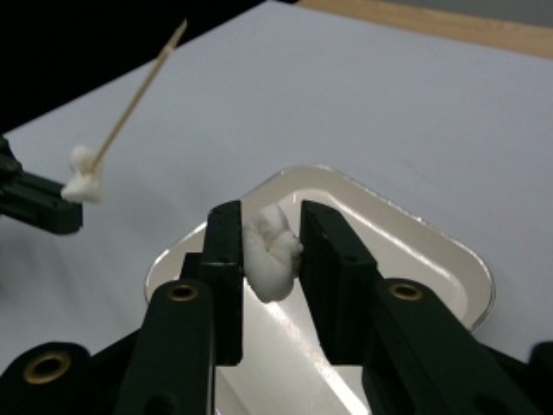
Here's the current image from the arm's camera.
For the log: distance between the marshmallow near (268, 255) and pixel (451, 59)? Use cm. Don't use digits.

Thirty-four centimetres.

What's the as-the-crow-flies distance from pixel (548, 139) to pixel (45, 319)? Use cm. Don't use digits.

Thirty-five centimetres.

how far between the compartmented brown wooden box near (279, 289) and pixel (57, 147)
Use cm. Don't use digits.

No compartmented brown wooden box in this image.

